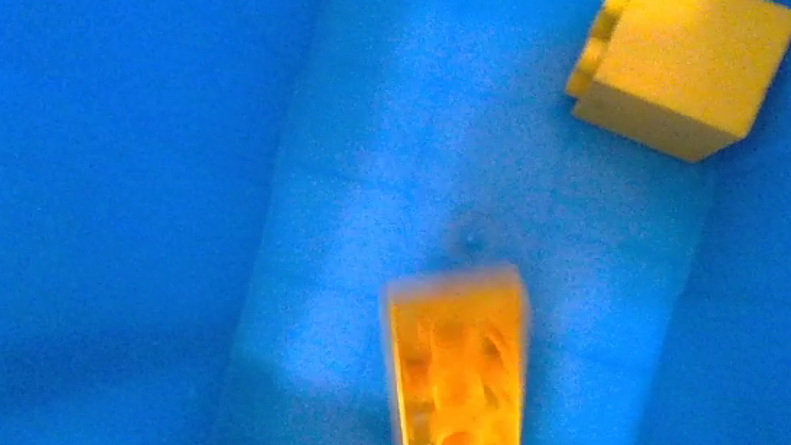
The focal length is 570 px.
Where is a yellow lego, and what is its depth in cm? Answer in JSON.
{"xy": [680, 60], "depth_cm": 13.4}
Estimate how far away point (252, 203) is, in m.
0.165
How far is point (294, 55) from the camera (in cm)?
16.6
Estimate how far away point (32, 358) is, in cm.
9.8
